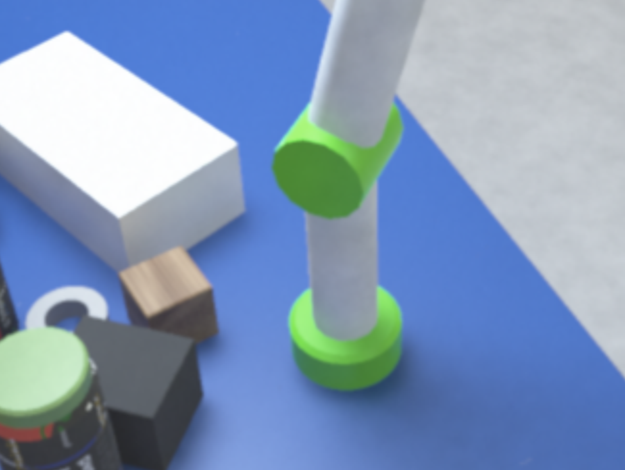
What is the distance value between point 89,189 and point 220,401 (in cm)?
18.4

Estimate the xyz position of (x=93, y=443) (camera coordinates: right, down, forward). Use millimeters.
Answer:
(-122, 115, 625)

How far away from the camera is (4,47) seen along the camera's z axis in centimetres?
107.4

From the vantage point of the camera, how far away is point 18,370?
60.5 centimetres

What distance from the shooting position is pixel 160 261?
78.1cm

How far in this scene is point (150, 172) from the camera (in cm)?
81.8

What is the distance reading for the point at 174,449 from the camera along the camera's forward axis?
72.0cm

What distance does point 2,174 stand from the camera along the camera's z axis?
3.045 ft

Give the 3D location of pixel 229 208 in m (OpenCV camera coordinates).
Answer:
(-0.065, -0.021, 0.871)

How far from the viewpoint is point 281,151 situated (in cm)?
63.0

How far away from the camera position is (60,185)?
33.05 inches

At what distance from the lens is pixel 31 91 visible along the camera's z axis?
89.8cm

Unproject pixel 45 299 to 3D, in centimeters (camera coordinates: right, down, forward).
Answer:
(-19.2, 4.5, 80.1)
